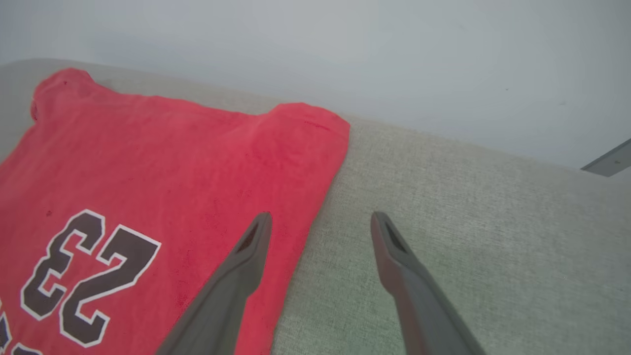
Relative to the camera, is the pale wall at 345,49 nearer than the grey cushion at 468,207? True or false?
false
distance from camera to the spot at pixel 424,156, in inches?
roughly 8.5 inches
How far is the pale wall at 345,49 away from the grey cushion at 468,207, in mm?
roughly 246 millimetres
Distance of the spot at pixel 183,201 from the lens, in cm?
roughly 20.2 centimetres
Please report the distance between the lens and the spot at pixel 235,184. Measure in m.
roughly 0.208 metres
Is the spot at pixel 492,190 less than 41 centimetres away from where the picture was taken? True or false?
true
